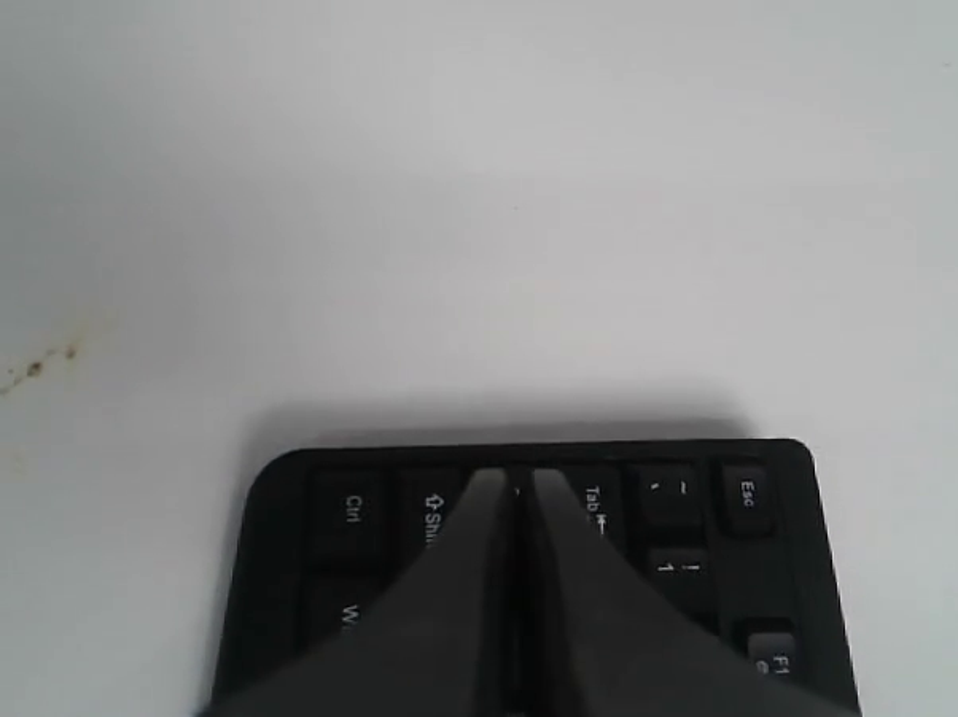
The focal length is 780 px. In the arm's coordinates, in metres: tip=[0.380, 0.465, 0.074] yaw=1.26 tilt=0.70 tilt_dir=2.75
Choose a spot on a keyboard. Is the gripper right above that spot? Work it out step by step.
Keyboard: pixel (716, 520)
Spot straight below the gripper: (483, 593)
Error right in the image ≈ 0.054 m
Error up in the image ≈ 0.017 m
Image right, in the arm's axes = (cos(yaw), sin(yaw)) = (cos(1.26), sin(1.26)) = (0.306, 0.952)
Image up, in the arm's axes = (-sin(yaw), cos(yaw)) = (-0.952, 0.306)
Move = error right × image right + error up × image up = 0.054 × (0.306, 0.952) + 0.017 × (-0.952, 0.306) = (0.000, 0.057) m
Goal = tip + move = (0.380, 0.465) + (0.000, 0.057) = (0.380, 0.522) m
Length of the move = √(0.000² + 0.057²) = 0.057 m
Lined up (within 0.02 m)? 0.057 ≥ 0.02, so no
